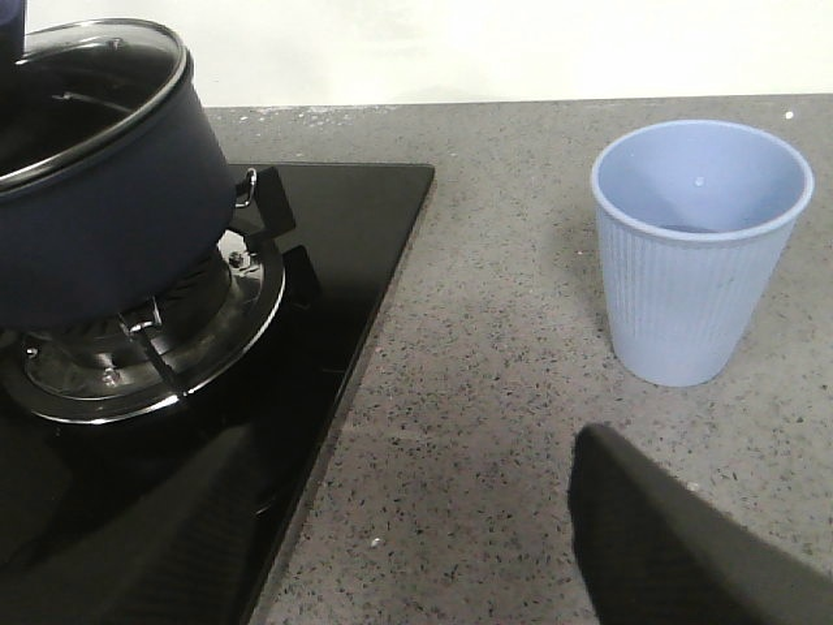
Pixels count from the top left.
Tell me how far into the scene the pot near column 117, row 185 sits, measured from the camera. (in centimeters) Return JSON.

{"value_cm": 28.4}

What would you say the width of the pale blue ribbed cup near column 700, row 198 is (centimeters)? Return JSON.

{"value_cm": 7.7}

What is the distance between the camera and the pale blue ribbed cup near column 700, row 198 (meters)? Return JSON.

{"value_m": 0.288}

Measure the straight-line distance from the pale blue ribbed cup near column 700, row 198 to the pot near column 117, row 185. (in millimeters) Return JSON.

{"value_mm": 258}

